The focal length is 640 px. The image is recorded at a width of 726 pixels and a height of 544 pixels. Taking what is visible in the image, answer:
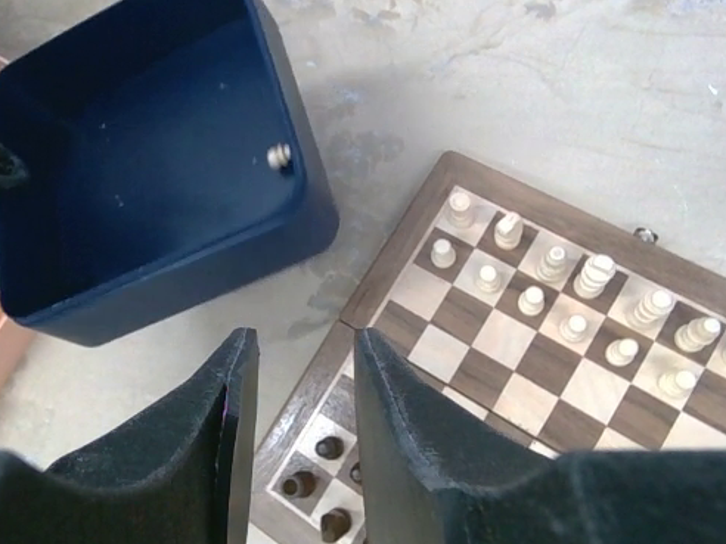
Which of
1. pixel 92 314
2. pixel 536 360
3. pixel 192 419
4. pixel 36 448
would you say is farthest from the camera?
pixel 36 448

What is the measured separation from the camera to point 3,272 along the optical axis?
1.100ft

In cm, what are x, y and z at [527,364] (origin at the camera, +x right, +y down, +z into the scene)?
(10.2, 5.8, 41.1)

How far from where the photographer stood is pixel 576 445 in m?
0.394

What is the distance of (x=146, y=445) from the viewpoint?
3.05 inches

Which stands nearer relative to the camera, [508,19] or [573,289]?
[573,289]

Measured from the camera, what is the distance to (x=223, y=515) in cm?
8.8

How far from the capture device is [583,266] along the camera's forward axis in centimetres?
42.3

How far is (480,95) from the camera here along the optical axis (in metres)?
0.493

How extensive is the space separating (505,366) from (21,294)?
0.958ft

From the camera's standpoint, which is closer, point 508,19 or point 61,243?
point 61,243

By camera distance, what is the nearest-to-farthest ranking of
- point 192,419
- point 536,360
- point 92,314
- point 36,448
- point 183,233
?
point 192,419 → point 92,314 → point 183,233 → point 536,360 → point 36,448

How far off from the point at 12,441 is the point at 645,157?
0.517 m

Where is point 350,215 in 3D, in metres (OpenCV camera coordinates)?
(-0.010, -0.042, 0.484)

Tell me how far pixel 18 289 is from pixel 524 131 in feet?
1.169

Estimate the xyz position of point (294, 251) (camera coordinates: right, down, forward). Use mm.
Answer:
(-37, -11, 335)

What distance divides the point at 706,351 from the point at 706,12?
25.3 centimetres

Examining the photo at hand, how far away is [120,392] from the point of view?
47.7cm

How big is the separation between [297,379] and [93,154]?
8.26 inches

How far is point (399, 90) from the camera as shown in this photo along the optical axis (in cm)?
50.5

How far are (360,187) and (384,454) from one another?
407mm

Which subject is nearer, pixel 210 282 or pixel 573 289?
pixel 210 282

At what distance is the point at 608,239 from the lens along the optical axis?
1.392 ft
